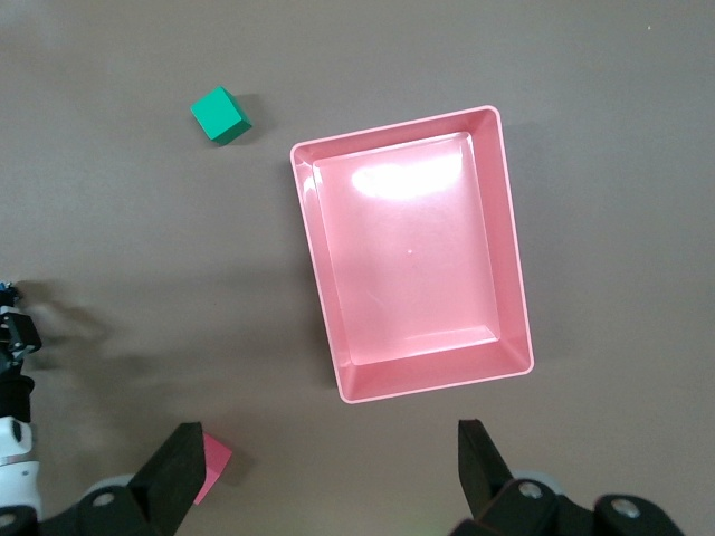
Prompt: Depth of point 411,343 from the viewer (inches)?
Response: 24.8 inches

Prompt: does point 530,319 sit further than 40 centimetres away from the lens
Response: Yes

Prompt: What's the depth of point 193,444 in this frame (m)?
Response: 0.140 metres

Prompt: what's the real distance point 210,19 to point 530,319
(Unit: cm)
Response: 59.9 centimetres

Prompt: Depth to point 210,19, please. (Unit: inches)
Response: 22.3 inches

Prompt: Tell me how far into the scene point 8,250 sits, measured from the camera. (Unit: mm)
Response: 629 millimetres

